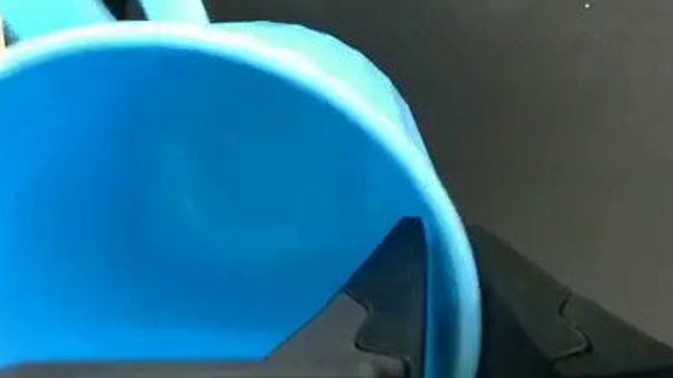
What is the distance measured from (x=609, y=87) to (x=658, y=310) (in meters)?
0.081

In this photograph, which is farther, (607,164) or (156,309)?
(607,164)

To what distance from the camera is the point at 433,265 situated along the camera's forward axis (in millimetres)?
90

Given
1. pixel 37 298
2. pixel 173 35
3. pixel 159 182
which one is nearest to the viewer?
pixel 173 35

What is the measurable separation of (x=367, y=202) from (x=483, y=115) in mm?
49

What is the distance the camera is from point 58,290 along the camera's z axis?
115 millimetres

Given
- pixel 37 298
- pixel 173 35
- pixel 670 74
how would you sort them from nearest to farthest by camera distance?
pixel 173 35
pixel 37 298
pixel 670 74

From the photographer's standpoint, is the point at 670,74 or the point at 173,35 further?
the point at 670,74

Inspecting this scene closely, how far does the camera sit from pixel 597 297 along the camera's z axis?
0.184 meters

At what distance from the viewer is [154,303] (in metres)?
0.131

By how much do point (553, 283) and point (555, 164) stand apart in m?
0.102

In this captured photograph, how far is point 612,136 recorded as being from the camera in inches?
6.49

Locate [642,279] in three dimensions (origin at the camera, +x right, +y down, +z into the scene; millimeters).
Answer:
(102, 30, 181)

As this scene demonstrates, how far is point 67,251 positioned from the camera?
0.388ft

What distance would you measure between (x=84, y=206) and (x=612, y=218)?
0.150 meters

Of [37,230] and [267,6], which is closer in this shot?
[37,230]

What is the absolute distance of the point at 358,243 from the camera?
14.7cm

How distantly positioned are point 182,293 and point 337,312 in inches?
2.98

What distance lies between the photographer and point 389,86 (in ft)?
0.516

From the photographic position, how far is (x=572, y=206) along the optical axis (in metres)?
0.173

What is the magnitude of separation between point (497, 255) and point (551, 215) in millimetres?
99

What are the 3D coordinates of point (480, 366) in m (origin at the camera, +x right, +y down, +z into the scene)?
(0.021, 0.025, 0.081)

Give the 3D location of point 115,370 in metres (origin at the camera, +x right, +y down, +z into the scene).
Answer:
(-0.014, 0.011, 0.038)
